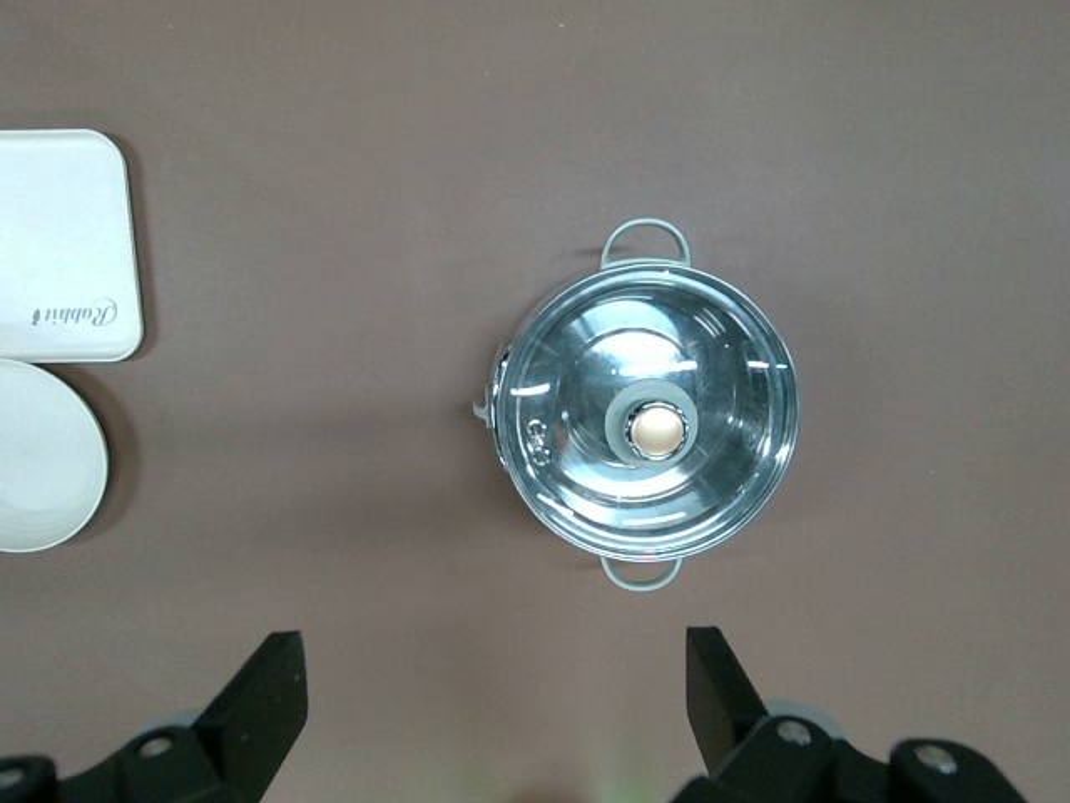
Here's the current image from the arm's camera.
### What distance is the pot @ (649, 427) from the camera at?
47.5 centimetres

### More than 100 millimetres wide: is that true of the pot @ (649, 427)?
yes

